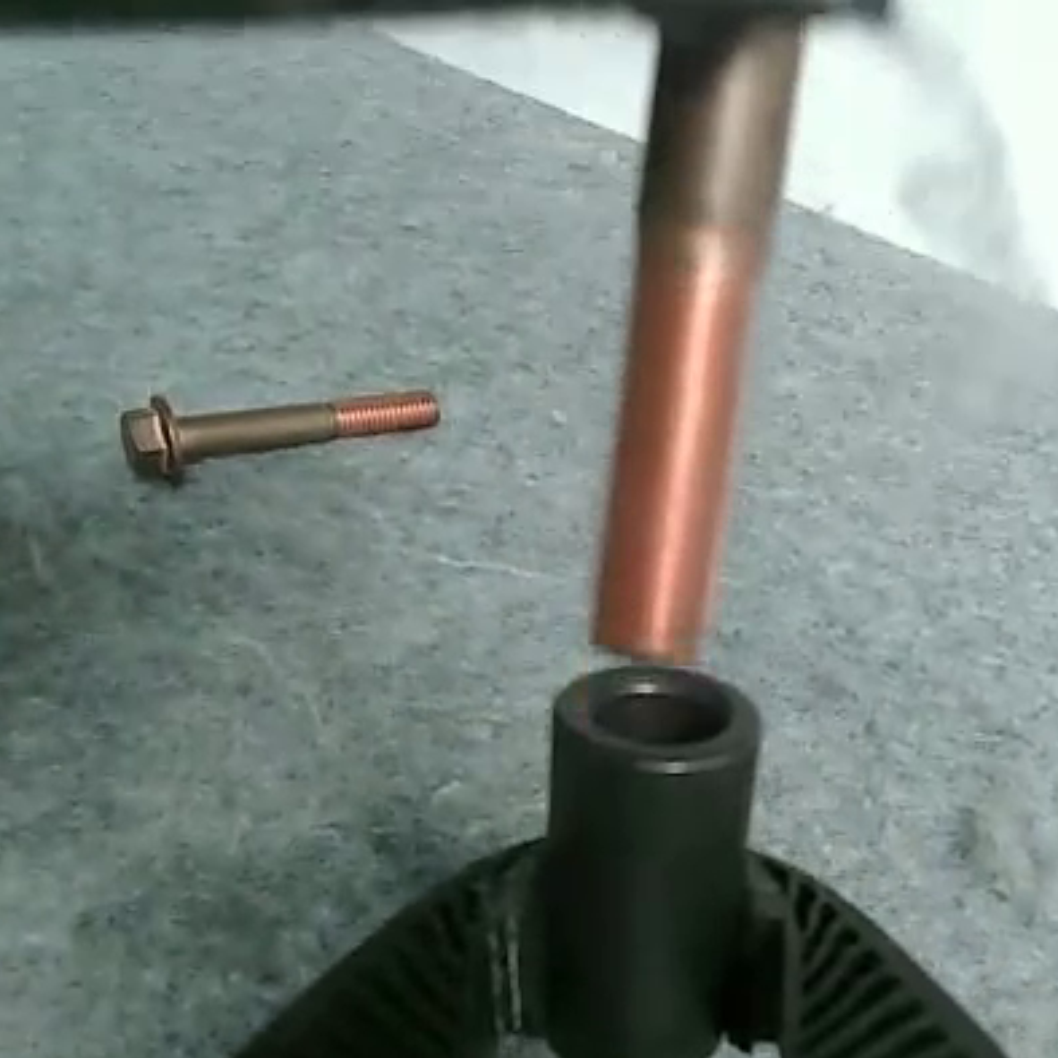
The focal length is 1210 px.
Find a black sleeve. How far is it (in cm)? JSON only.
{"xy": [651, 804], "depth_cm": 9.6}
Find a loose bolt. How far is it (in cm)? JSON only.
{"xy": [269, 422], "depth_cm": 28.9}
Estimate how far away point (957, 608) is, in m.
0.300
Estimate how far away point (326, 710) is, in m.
0.241
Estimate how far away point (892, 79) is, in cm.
41.4
